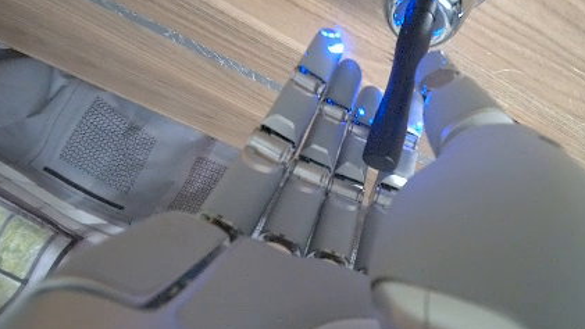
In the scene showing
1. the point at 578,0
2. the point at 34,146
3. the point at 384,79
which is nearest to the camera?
the point at 578,0

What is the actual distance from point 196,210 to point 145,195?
87mm

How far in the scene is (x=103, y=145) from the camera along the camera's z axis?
58.0cm

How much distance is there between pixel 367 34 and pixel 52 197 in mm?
521

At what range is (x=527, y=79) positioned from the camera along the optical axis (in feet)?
0.665

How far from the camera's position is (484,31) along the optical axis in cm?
18.9

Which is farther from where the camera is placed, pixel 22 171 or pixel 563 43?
pixel 22 171

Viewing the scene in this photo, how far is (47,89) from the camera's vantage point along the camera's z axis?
0.591m

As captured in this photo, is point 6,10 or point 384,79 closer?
point 384,79

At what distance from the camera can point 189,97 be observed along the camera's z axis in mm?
484

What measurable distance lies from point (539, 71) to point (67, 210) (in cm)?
61.9

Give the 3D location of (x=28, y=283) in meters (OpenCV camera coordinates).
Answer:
(-0.346, 0.151, 0.487)

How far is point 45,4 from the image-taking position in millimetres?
413

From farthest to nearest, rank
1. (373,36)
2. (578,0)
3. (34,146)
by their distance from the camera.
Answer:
(34,146) > (373,36) > (578,0)

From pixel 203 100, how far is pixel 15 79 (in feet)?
1.034

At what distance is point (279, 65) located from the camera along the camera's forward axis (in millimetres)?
322

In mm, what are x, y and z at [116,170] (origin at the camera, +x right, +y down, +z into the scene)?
(-279, 11, 574)

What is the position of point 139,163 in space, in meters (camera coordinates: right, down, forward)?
(-0.248, 0.000, 0.583)

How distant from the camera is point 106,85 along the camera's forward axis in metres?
0.569

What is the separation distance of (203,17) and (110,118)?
361mm

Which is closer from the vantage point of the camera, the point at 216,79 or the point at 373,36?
the point at 373,36

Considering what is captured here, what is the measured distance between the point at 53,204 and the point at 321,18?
0.490 m

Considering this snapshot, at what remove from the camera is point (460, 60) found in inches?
8.48
